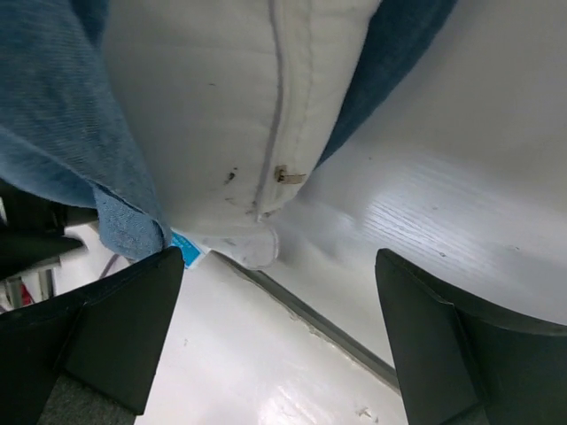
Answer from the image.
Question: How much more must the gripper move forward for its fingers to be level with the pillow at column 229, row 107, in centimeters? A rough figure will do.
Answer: 4

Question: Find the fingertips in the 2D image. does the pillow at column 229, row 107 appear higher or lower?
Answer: higher

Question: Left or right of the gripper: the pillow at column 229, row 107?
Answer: left

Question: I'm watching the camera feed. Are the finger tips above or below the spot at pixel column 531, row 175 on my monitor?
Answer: below

